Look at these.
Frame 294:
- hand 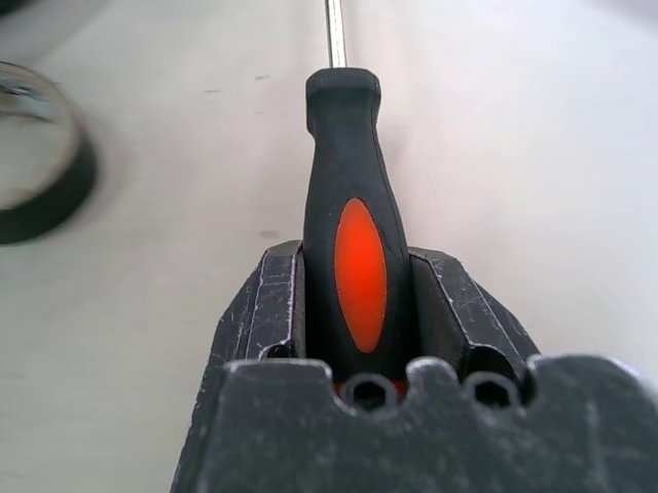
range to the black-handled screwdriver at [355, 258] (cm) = 8.0
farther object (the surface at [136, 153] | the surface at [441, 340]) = surface at [136, 153]
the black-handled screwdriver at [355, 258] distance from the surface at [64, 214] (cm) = 8.2
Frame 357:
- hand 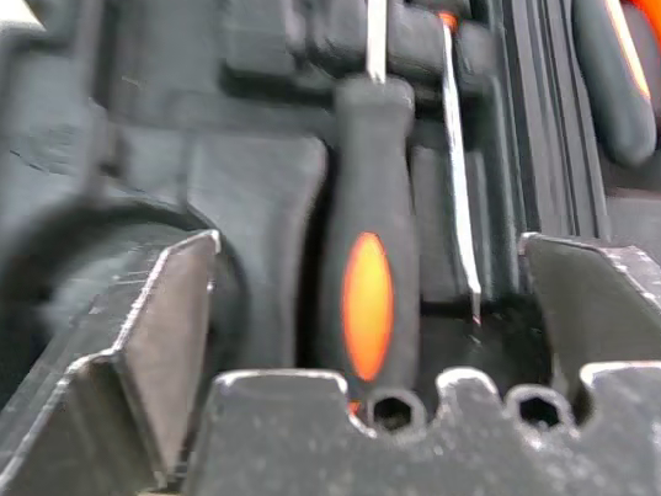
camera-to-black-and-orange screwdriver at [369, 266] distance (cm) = 11.4
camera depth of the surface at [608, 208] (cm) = 13.0
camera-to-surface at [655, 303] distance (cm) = 6.6
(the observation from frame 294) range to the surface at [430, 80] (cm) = 15.0
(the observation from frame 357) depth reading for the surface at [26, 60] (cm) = 12.0
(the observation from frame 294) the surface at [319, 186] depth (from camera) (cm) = 9.0
